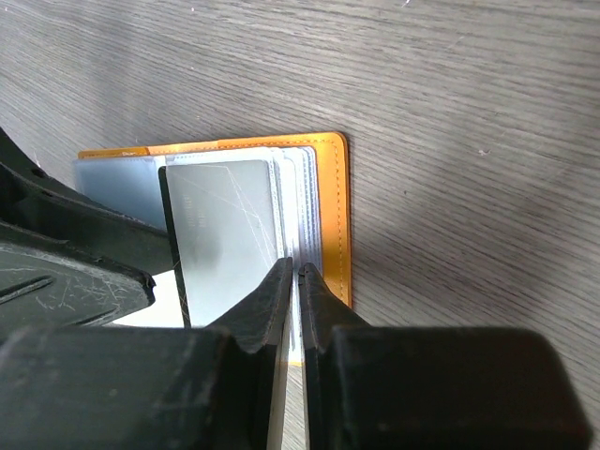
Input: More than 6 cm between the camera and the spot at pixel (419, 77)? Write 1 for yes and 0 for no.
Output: 1
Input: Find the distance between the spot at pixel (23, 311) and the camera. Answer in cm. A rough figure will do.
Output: Close to 14 cm.
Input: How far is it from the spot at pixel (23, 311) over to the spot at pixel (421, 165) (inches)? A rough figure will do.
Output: I get 6 in.
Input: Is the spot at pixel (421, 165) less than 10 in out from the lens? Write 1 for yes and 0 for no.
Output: 1
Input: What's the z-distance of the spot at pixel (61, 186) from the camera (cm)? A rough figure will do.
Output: Around 18 cm.
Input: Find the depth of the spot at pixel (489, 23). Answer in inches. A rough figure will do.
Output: Roughly 4 in from the viewpoint.
